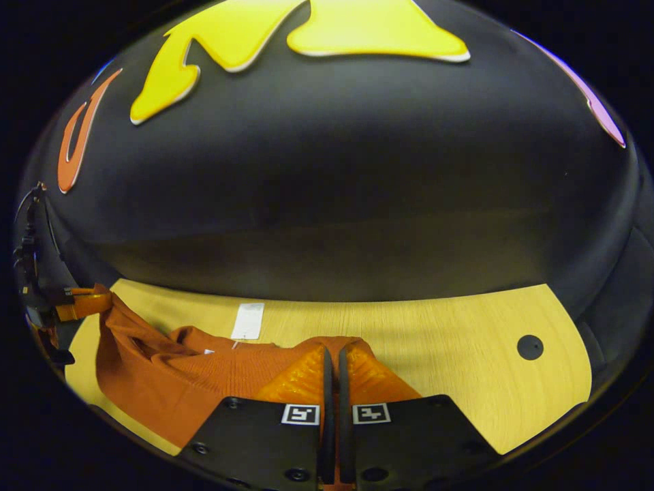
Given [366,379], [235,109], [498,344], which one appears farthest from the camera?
[498,344]

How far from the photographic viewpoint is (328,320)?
29.8 cm

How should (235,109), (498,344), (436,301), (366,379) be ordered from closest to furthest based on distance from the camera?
(366,379) < (235,109) < (498,344) < (436,301)

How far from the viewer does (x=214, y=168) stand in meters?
0.173

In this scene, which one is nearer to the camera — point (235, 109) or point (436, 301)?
point (235, 109)

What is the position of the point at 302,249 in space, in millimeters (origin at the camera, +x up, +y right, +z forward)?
(-5, -26, 236)

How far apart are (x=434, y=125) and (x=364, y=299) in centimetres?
26.5

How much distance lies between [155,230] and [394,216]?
0.301 meters

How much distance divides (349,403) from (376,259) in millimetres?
186

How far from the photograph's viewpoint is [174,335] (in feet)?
0.862

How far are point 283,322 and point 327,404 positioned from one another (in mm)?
249

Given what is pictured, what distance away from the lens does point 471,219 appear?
7.47 inches

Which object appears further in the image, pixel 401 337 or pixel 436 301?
pixel 436 301

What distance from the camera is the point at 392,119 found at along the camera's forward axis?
0.137 metres

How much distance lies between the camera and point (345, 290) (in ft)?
0.959

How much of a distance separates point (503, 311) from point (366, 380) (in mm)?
317

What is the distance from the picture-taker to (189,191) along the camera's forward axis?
192mm

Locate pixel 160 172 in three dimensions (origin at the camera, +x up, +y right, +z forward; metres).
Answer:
(0.092, -0.184, 0.176)

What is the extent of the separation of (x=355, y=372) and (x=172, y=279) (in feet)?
1.224

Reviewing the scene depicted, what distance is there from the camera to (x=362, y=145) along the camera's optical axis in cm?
15.4

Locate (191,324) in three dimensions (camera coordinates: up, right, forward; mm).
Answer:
(-153, -236, 302)

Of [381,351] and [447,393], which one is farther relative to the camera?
[381,351]

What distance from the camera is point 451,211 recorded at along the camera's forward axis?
18.6 centimetres
